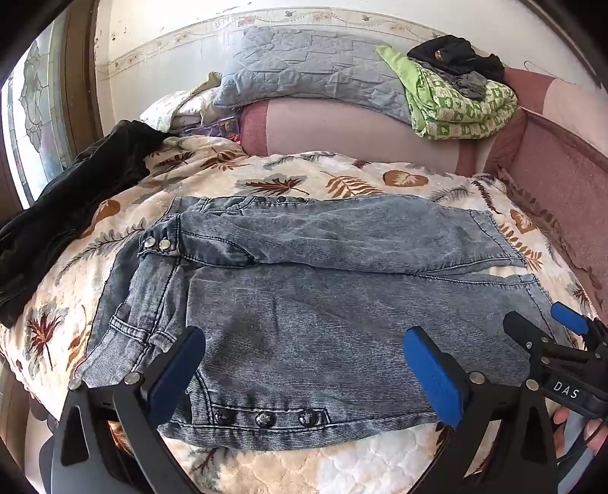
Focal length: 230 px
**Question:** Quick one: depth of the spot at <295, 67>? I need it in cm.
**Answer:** about 48.8 centimetres

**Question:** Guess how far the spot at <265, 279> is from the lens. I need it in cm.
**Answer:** about 25.0 centimetres

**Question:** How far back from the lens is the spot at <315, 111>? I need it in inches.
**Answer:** about 22.6 inches

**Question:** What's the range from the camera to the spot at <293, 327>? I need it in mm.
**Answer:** about 196 millimetres

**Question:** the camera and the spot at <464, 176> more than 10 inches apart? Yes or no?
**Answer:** yes

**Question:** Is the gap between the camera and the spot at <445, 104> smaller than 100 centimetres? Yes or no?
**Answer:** yes

